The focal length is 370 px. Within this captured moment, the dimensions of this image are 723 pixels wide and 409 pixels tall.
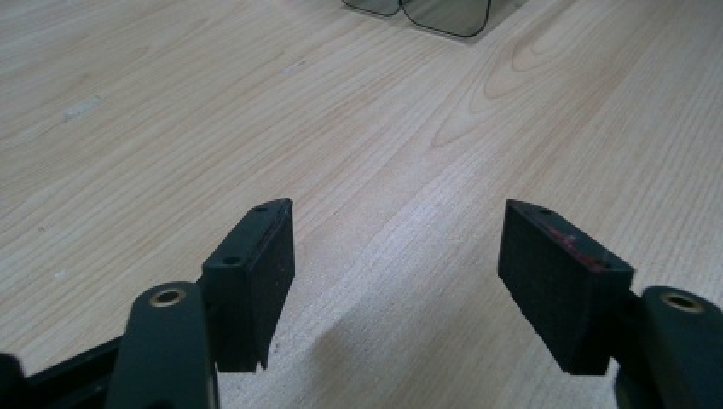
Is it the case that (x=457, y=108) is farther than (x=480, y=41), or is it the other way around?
(x=480, y=41)

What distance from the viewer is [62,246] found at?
5.97 inches

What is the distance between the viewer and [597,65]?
195 mm

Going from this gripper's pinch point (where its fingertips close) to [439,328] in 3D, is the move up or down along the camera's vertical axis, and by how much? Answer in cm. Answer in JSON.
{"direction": "down", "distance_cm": 3.2}

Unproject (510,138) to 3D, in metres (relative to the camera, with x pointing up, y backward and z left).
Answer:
(0.030, -0.167, -0.067)

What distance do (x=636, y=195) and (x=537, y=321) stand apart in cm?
9.4

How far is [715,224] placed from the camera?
5.14 inches

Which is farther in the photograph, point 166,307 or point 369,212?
point 369,212

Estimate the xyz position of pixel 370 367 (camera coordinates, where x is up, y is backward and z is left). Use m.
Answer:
(-0.049, -0.112, -0.003)

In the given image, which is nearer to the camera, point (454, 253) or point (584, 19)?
point (454, 253)

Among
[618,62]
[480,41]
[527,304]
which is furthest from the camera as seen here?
[480,41]

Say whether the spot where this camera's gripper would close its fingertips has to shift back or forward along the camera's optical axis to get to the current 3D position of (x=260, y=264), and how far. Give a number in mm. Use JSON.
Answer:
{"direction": "back", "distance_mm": 40}

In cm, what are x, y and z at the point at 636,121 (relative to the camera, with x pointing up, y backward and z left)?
(3.8, -16.6, -12.4)

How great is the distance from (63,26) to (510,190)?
0.352m

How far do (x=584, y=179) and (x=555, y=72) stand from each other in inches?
3.03

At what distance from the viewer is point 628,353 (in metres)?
0.062

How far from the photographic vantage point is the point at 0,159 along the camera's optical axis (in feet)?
0.625

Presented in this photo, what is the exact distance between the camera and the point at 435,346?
0.375 ft

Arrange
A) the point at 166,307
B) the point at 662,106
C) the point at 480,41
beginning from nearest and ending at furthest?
the point at 166,307 < the point at 662,106 < the point at 480,41

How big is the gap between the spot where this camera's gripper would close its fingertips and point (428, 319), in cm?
3.3

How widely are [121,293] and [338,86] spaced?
143mm

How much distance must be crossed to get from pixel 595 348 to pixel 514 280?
0.026 meters

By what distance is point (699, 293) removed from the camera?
0.380ft

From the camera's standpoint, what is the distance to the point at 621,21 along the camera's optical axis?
0.724 ft

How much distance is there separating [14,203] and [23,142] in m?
0.049

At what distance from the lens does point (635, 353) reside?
6.1cm

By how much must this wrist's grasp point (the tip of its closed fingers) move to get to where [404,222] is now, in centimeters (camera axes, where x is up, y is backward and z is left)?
(0.1, -3.1, -0.7)
